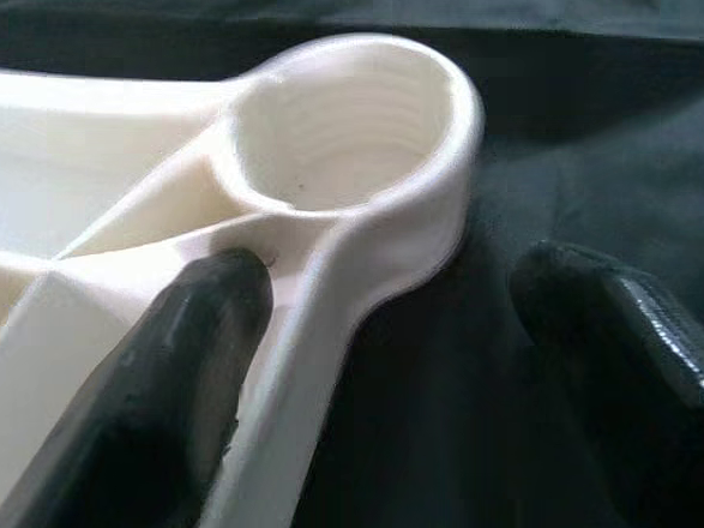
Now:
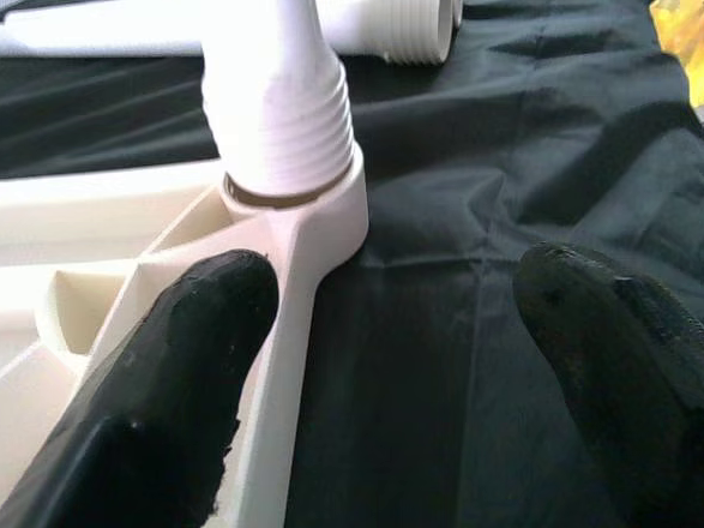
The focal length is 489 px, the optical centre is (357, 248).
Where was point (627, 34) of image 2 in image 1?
out of view
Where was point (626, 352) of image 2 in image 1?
on the gripper
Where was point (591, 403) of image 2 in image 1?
on the gripper
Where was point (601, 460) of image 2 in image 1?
on the gripper
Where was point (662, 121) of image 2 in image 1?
out of view
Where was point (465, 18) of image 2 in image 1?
out of view
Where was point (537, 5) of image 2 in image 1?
out of view
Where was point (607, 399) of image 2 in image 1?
on the gripper
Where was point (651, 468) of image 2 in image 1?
on the gripper
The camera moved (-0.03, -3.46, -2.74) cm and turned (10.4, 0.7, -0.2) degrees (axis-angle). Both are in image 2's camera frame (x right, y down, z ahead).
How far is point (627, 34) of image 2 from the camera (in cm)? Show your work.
Match in image 1: out of view, so can't triangulate
Estimated depth ≈ 34.1 cm
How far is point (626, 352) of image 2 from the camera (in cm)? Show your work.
Match in image 1: it moves with the camera, so can't triangulate
Estimated depth ≈ 6.8 cm
